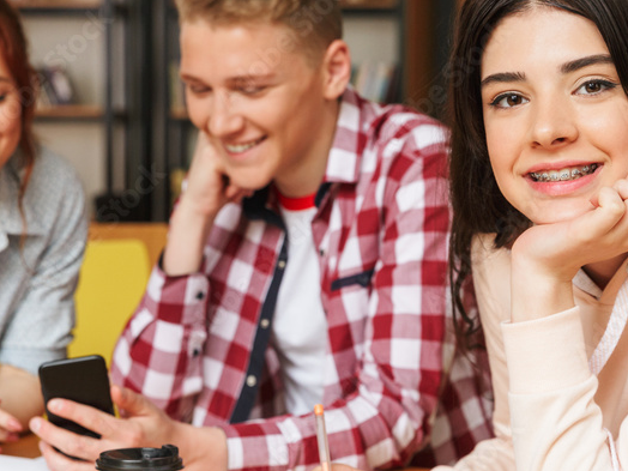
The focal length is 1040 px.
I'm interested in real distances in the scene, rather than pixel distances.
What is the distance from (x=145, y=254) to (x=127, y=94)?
123 inches

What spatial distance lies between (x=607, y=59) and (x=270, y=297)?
2.50ft

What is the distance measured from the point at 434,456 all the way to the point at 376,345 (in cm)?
30

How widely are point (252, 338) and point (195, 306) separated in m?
0.10

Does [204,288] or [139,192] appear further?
[139,192]

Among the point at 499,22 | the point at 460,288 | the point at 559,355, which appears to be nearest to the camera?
the point at 559,355

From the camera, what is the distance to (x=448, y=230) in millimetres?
1496

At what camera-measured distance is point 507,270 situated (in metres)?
1.26

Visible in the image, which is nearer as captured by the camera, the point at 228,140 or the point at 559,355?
the point at 559,355

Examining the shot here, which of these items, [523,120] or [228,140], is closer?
[523,120]

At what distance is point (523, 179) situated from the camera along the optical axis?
1.10 metres

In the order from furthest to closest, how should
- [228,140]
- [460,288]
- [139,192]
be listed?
[139,192], [228,140], [460,288]

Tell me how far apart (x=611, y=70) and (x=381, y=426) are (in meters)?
0.56

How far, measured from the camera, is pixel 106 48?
4.99 meters

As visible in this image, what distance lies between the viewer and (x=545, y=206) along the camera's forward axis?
3.56 feet

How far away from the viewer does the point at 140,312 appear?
1.67 meters

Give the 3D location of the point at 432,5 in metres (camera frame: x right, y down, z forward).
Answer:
(0.57, -1.10, 5.03)

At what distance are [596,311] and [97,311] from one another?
1220mm

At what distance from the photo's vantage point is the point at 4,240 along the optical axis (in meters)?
1.74

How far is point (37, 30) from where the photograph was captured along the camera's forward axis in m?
5.25

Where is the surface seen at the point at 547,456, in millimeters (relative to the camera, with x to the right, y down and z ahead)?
(212, 201, 932)

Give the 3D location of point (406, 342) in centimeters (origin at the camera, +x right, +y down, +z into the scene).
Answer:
(13, 15, 143)

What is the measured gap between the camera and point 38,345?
1755 millimetres
